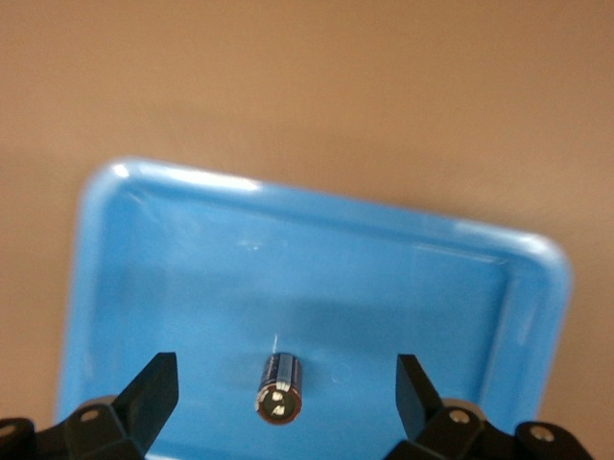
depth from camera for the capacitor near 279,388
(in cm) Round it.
I'd say 23 cm.
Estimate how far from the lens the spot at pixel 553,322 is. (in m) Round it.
Depth: 0.25 m.
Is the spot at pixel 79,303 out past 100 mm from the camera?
Yes
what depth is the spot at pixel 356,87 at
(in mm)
Estimated at 258 mm.
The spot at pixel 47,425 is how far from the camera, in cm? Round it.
I'd estimate 28 cm.
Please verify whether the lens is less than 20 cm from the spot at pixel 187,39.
No
